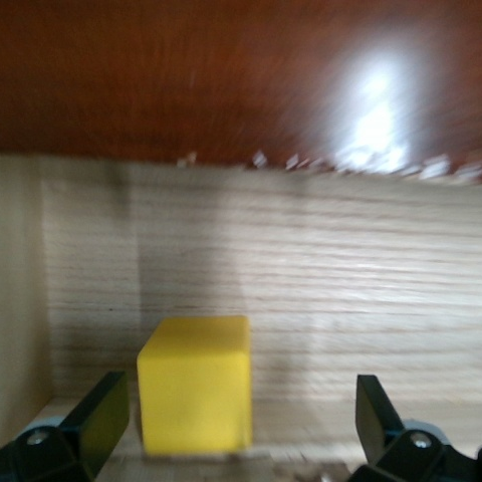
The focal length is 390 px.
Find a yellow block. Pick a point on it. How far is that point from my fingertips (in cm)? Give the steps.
Where the fingertips would meet: pixel (246, 384), depth ≈ 16.4 cm
Yellow block: pixel (194, 362), depth ≈ 17.0 cm
Forward = object depth - fingertip depth = 17.0 - 16.4 = 0.6 cm
Right of the fingertips ≈ -2.3 cm
Down from the fingertips ≈ -0.8 cm
Distance = sqrt(forward^2 + right^2 + down^2) = sqrt(0.6^2 + (-2.3)^2 + (-0.8)^2) = 2.5 cm
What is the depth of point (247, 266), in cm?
21.3
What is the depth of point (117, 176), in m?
0.20
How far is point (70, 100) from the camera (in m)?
0.12
